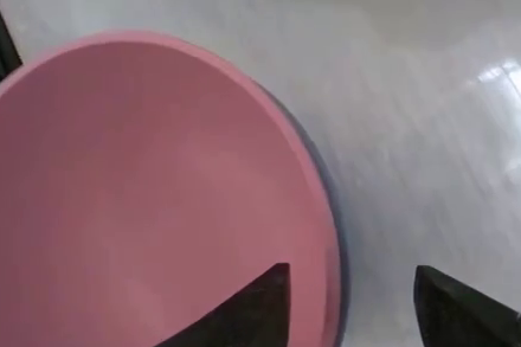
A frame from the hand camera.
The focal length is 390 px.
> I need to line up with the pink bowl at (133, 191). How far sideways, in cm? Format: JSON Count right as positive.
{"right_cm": -9.8}
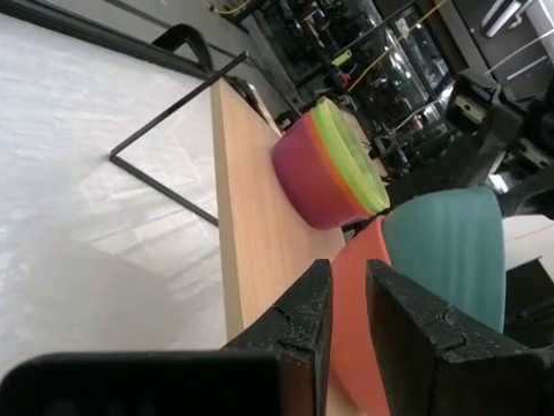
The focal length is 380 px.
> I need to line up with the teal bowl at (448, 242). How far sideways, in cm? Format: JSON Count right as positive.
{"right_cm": 6.0}
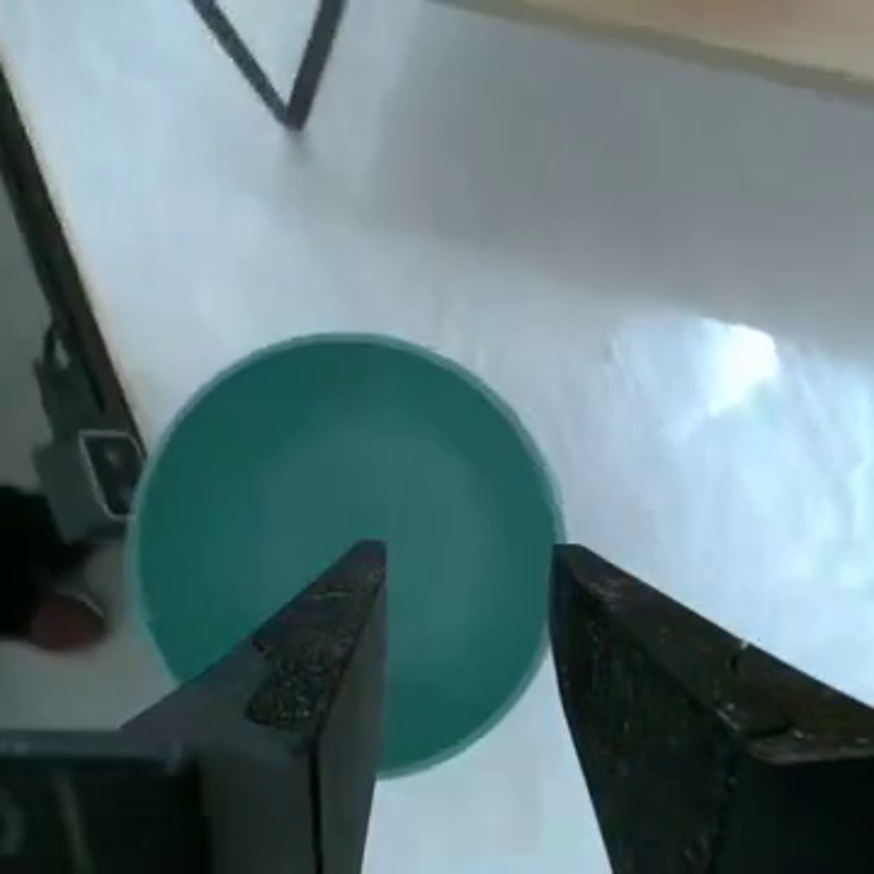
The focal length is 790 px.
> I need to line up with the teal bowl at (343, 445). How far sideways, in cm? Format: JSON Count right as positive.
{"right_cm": -3.0}
